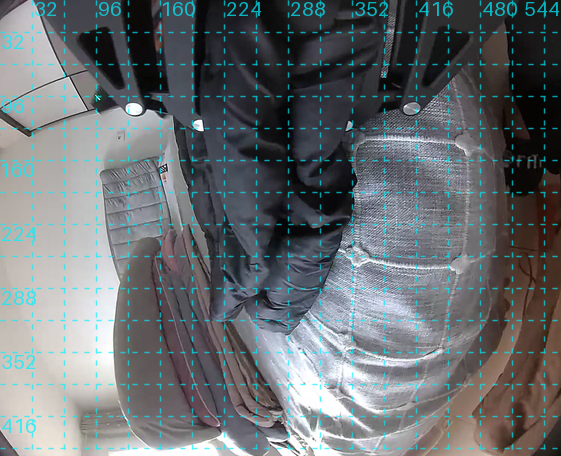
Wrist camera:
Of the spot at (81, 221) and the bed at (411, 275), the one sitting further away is the spot at (81, 221).
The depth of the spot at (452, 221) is 100 mm.
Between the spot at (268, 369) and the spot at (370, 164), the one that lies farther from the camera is the spot at (268, 369).
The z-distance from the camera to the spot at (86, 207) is 1574 mm.
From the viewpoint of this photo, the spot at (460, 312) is 108 mm away.
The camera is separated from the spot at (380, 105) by 77 mm.
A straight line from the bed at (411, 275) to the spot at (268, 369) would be 460 mm long.
